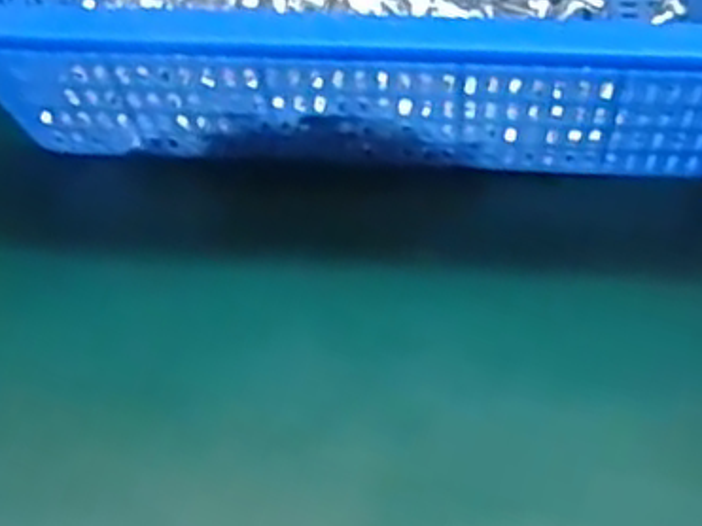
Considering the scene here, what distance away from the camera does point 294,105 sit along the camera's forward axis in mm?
411

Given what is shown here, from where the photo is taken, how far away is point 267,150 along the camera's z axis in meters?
0.446

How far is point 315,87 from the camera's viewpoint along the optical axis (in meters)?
0.405

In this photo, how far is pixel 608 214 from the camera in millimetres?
479

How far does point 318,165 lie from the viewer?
1.523 feet

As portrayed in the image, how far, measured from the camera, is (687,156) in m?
0.421

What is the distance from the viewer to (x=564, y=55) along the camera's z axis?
35.1cm

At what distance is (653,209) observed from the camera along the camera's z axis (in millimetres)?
469
